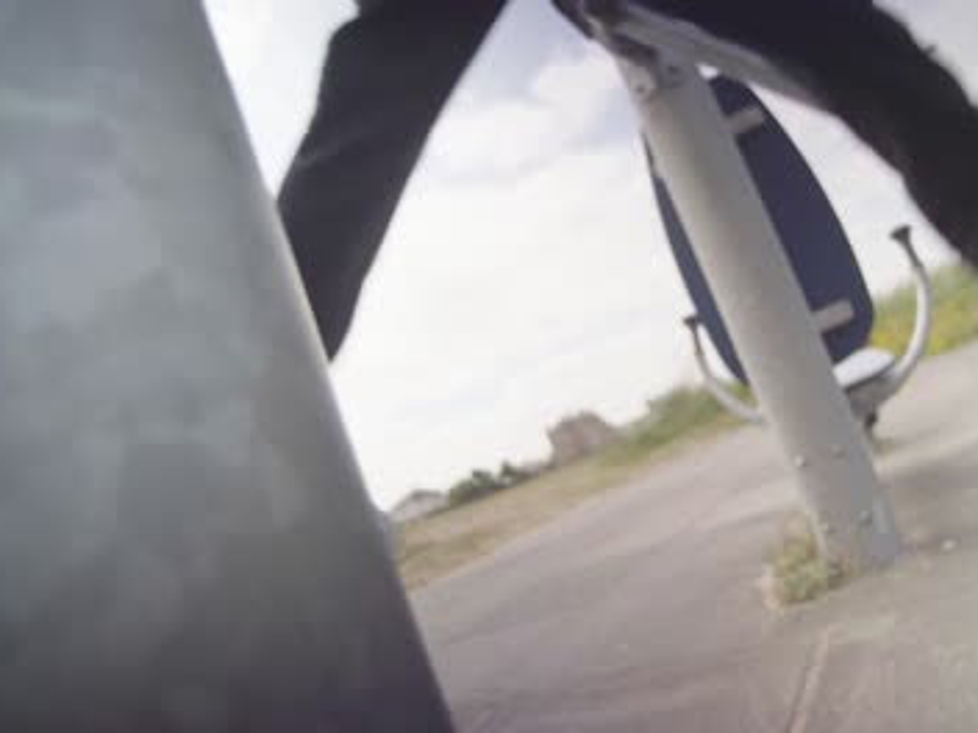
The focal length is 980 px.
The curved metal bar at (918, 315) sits 2.1 meters from the camera.
